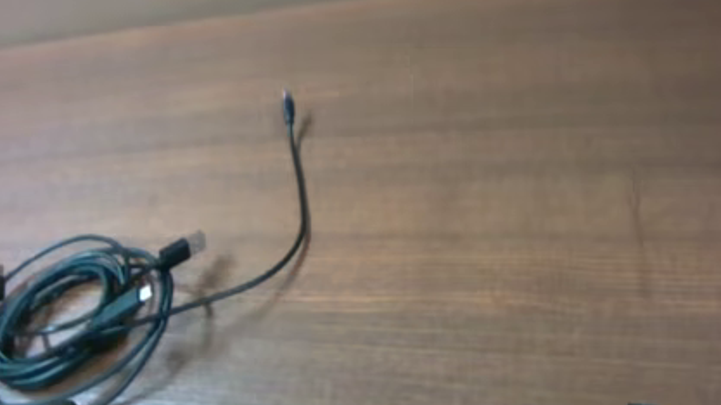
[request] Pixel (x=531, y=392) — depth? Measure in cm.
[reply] approximately 24.6 centimeters
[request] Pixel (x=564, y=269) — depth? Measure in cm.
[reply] approximately 29.2 centimeters
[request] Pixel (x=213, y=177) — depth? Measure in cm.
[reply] approximately 40.9 centimeters
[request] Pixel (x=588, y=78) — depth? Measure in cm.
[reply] approximately 40.8 centimeters
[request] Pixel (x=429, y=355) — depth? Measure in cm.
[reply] approximately 27.0 centimeters
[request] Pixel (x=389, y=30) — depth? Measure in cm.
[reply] approximately 52.1 centimeters
